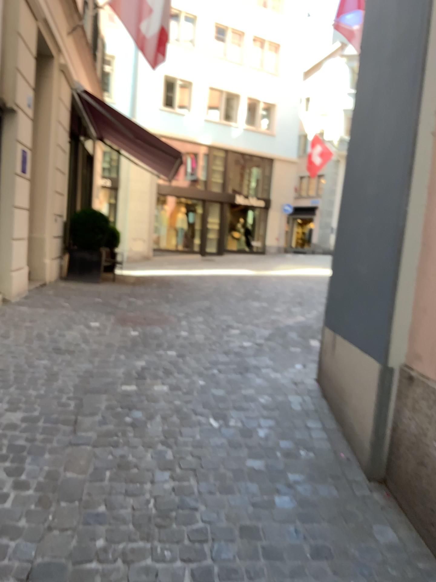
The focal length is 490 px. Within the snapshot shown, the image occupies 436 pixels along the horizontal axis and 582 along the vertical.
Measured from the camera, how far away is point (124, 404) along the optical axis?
3086 millimetres

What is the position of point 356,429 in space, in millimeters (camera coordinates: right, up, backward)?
(777, -792, -2771)

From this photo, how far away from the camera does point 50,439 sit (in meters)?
2.62

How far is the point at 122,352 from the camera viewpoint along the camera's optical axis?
13.4 feet

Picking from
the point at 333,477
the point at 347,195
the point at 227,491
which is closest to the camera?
the point at 227,491

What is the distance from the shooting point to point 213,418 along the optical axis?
2.98 meters

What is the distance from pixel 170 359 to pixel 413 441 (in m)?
2.18

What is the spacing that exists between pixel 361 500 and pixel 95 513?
122cm

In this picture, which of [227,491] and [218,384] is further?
[218,384]

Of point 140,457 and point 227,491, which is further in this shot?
point 140,457

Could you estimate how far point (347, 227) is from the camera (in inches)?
126

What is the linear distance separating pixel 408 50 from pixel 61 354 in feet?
10.3

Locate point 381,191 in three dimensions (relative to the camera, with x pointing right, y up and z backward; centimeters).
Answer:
(87, 53, -264)

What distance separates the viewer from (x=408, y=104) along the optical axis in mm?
2428

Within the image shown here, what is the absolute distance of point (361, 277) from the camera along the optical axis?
2.88 metres

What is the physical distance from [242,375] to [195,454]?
1156mm

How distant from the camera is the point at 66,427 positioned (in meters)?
2.75

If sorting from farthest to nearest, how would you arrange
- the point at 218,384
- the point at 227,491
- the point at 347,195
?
the point at 218,384
the point at 347,195
the point at 227,491

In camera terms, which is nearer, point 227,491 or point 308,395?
point 227,491

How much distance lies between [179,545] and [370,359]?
52.6 inches

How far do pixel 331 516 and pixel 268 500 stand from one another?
0.29 meters

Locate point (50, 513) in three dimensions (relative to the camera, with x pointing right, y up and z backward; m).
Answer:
(-0.71, -0.95, -2.07)

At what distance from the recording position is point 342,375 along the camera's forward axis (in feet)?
10.00
